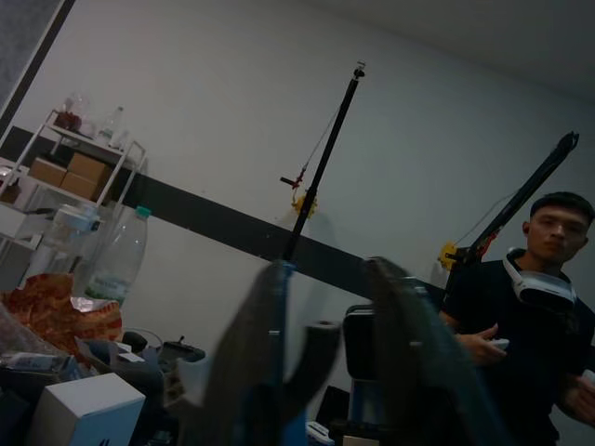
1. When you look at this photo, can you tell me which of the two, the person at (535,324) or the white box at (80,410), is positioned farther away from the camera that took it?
person
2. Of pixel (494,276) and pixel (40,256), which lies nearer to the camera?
pixel (40,256)
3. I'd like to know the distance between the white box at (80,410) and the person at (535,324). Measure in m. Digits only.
1.207
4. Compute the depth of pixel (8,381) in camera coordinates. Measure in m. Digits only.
0.305
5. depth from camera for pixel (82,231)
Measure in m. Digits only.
0.584
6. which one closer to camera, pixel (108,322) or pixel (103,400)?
pixel (103,400)
